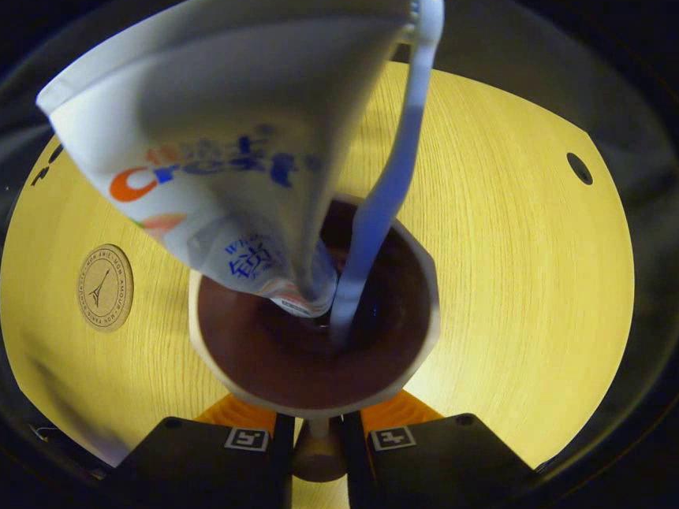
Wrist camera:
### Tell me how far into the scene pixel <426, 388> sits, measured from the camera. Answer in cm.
15.1 cm

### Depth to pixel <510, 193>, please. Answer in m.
0.185 m

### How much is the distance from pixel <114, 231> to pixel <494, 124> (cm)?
40.9 cm

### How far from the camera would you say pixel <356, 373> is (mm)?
85 mm

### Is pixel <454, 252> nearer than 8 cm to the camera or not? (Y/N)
N

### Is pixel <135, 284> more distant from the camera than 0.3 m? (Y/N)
N

